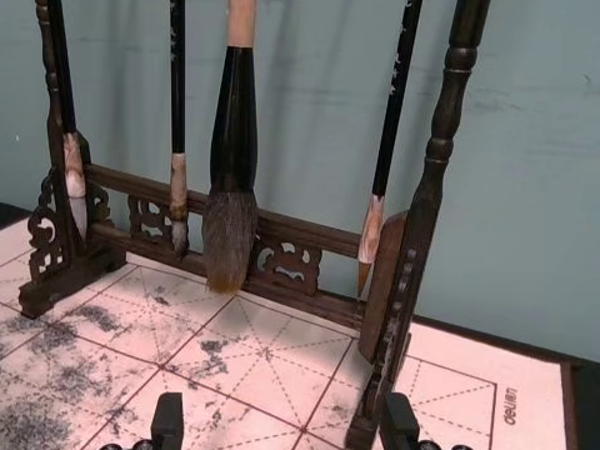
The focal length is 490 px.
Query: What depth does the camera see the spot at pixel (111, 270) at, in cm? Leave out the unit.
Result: 41.5
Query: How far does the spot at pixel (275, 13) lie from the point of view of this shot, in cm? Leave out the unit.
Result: 36.7
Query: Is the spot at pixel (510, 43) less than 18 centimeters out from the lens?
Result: no
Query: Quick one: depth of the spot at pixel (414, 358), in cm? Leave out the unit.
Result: 34.9
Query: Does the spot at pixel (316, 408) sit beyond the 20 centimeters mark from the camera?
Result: yes
